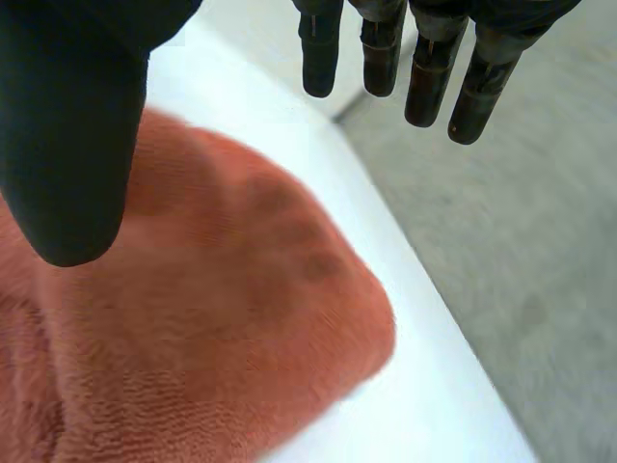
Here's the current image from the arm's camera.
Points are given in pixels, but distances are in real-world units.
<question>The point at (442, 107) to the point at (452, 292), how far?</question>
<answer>36.3 cm</answer>
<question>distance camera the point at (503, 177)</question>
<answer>63.2 cm</answer>
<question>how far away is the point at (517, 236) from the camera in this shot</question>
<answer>59.5 cm</answer>
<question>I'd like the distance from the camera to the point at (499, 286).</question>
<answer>59.2 cm</answer>
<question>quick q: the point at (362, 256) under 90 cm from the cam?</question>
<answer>yes</answer>
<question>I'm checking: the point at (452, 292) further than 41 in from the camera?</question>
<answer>no</answer>
